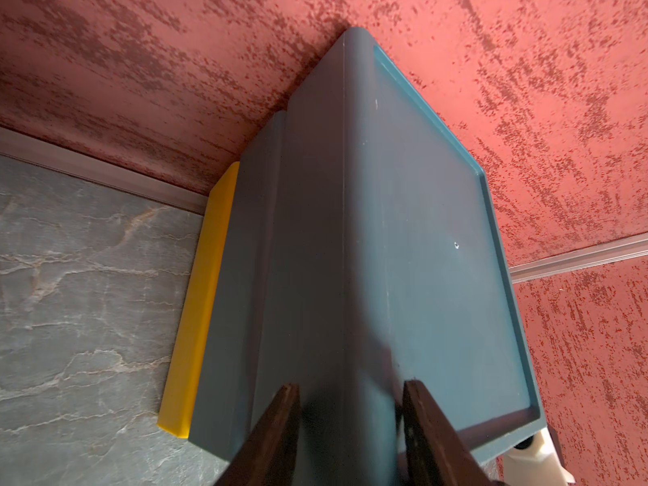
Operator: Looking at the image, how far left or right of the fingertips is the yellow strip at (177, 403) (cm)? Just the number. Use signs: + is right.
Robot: -12.1
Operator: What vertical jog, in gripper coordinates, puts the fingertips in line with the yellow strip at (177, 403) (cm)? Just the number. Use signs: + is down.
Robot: 9.3
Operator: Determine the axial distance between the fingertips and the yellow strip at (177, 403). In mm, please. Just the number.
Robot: 59
